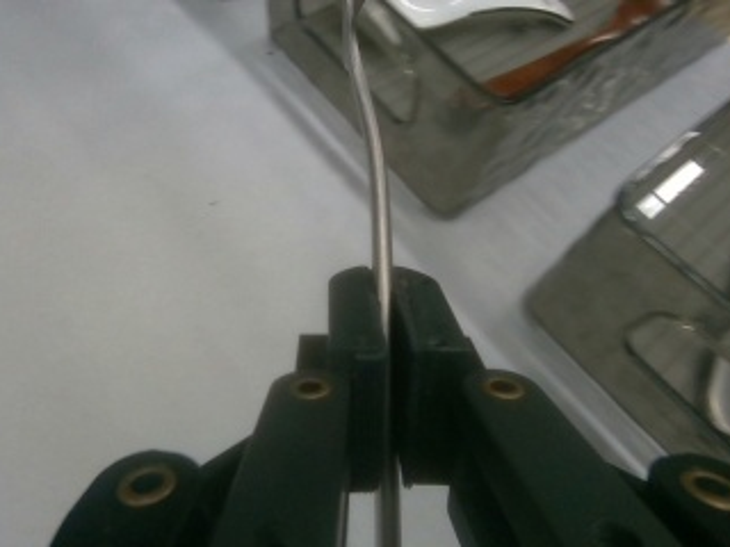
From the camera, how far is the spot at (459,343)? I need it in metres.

0.079m

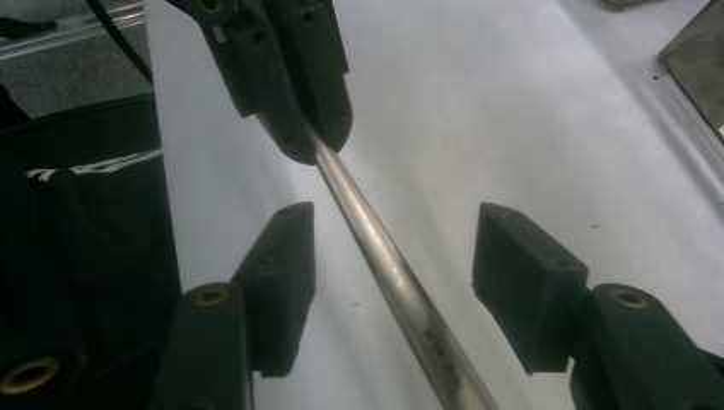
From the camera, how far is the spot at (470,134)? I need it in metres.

0.190m

